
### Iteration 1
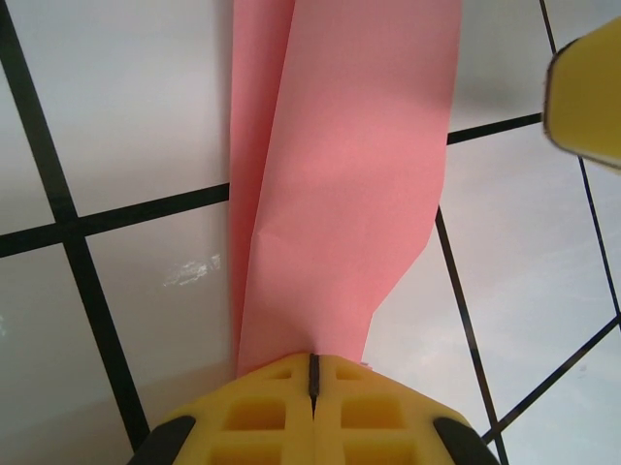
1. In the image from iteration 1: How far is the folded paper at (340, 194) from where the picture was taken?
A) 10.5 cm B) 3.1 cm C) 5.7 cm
A)

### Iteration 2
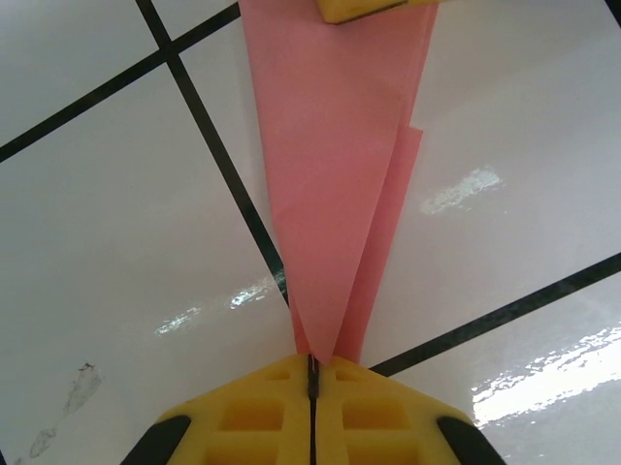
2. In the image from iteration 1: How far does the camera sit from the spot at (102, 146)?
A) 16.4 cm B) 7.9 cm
B)
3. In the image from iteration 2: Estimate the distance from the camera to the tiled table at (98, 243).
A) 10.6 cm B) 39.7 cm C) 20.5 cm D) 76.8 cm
A)

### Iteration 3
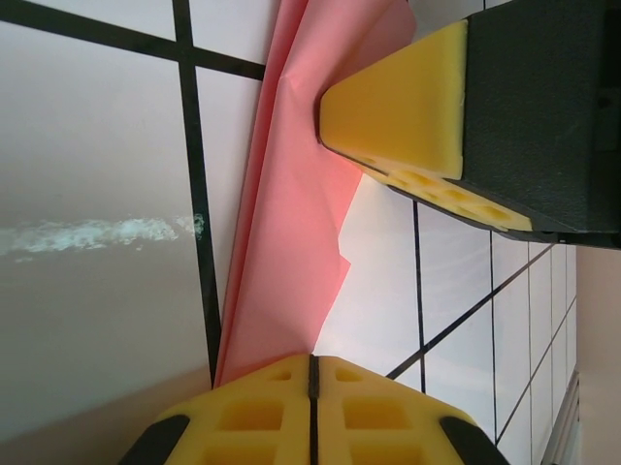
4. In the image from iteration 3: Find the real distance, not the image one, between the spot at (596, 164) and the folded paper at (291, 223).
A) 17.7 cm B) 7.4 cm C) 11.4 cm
B)
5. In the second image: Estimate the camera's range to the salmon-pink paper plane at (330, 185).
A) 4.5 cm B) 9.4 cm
B)

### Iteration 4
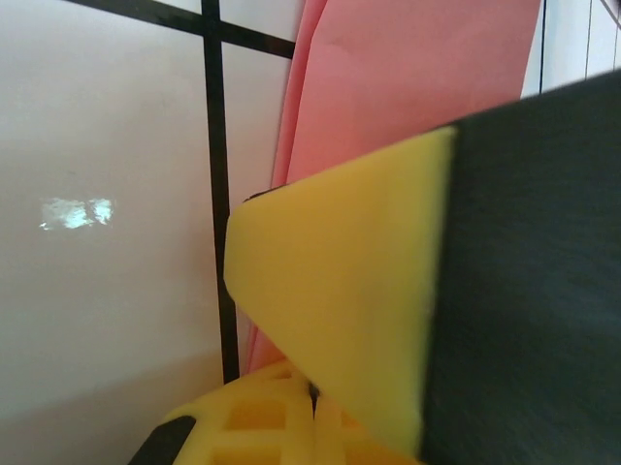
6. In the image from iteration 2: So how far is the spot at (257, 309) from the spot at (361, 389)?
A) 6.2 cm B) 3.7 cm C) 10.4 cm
B)
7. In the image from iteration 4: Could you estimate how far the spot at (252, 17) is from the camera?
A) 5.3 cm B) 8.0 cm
B)
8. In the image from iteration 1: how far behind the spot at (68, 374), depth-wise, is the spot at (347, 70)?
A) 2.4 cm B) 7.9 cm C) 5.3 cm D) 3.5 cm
D)
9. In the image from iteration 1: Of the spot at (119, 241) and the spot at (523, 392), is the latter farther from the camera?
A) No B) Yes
B)
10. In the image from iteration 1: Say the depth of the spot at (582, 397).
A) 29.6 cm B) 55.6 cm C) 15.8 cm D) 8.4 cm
C)
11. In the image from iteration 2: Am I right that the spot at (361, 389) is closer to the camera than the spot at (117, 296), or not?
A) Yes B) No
A)
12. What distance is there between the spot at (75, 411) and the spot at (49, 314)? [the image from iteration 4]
1.7 cm.
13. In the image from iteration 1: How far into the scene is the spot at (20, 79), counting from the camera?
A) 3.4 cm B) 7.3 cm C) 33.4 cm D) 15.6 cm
B)
